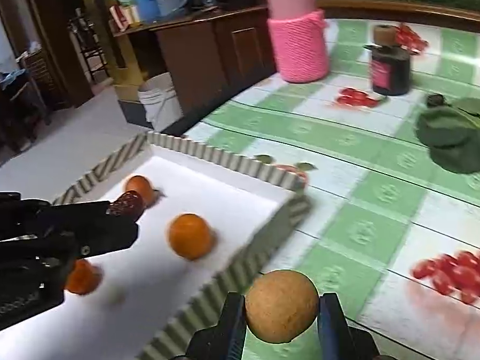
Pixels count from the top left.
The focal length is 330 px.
Considering the gripper fingers open to 10 mm, is the brown fruit located at (x=281, y=302) too wide to fit between them?
A: No
B: Yes
B
Imagine someone sliding the small orange located at (x=85, y=275) over to the brown fruit located at (x=281, y=302). Right or left, in the image?
A: right
B: left
A
To get the small orange located at (x=85, y=275) over to the brown fruit located at (x=281, y=302), would it have to move closer to the camera or farther from the camera?
A: farther
B: closer
B
